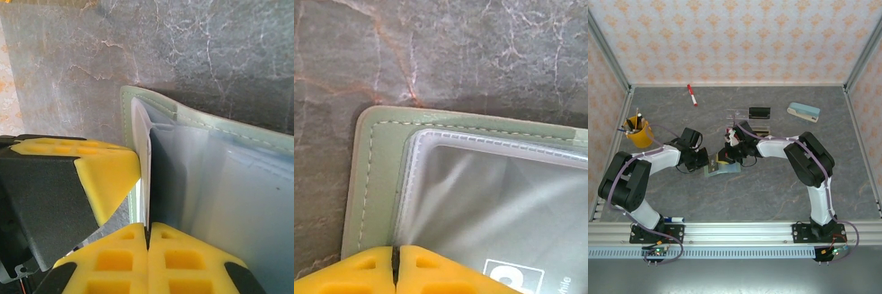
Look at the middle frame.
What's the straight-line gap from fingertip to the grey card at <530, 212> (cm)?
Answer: approx. 3.9cm
